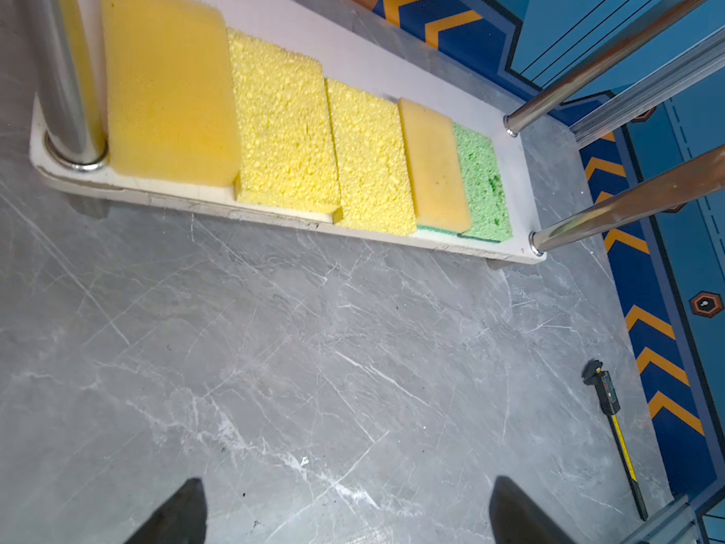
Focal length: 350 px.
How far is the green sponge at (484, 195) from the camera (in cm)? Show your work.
Real size ≈ 11.8 cm
Endpoints: (480, 134), (487, 240)
Size in pixels = √((487 − 480)² + (240 − 134)²) = 106 px
Depth = focal length × real size / size in pixels = 350 × 11.8 / 106 = 39.0 cm
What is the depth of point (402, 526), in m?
0.320
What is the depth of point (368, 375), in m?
0.337
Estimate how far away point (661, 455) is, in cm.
68.4
